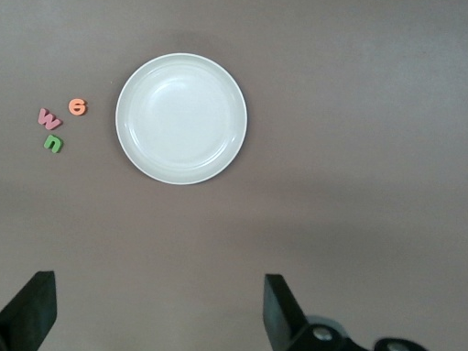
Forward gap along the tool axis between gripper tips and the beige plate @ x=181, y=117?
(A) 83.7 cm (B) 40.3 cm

(B)

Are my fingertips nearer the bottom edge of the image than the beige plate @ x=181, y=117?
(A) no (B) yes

(B)

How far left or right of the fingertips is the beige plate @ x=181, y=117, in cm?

0.7 cm right

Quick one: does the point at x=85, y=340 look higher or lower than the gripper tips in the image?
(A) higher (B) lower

(B)

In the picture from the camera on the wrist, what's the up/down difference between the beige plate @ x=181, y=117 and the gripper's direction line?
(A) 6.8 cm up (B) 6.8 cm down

(A)

